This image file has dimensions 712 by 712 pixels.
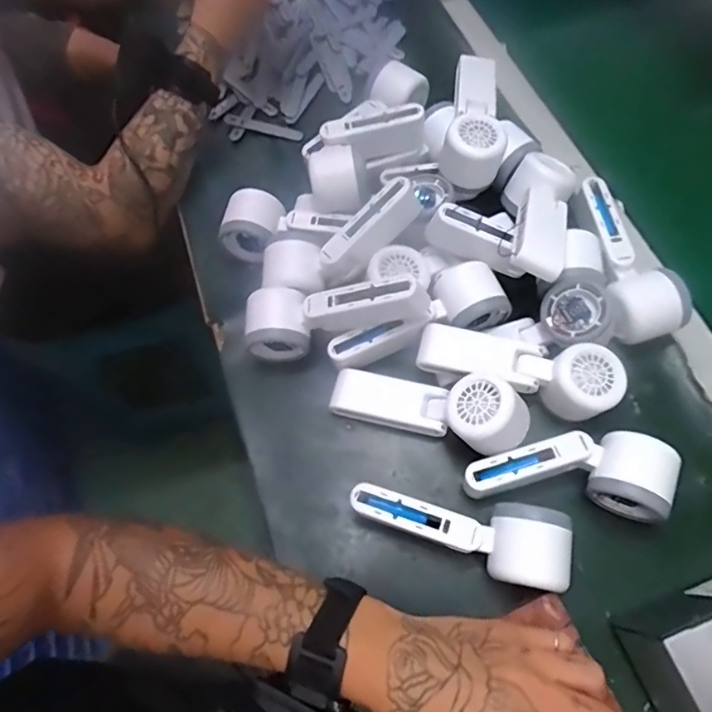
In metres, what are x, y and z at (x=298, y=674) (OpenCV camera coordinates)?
(-0.034, 0.192, 0.314)

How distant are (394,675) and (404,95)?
0.520 m

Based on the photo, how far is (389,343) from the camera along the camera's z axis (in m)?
0.449

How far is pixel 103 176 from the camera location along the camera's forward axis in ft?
1.555

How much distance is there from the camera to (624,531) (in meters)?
0.409

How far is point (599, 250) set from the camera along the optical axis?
0.455 meters

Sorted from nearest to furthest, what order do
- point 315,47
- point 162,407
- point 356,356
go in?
point 356,356
point 315,47
point 162,407

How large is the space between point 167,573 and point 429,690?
17.6 cm

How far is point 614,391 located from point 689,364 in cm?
10.4

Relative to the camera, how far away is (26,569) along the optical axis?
1.019 feet

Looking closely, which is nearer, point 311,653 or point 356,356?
point 311,653

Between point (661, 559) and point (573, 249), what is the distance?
264 millimetres

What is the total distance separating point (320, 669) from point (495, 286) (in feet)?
1.036

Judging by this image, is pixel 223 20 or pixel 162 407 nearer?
pixel 223 20

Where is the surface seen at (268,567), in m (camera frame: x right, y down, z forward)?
(-0.059, 0.143, 0.350)

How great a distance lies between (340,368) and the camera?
1.476 ft

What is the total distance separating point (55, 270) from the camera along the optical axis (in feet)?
1.877

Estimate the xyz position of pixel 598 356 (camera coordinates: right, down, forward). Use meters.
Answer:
(0.197, 0.000, 0.408)

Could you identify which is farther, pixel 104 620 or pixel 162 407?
pixel 162 407

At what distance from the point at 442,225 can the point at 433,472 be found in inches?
8.52

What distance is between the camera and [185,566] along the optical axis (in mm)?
343

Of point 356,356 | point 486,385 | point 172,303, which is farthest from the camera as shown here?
point 172,303

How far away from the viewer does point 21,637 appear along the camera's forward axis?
1.036 feet
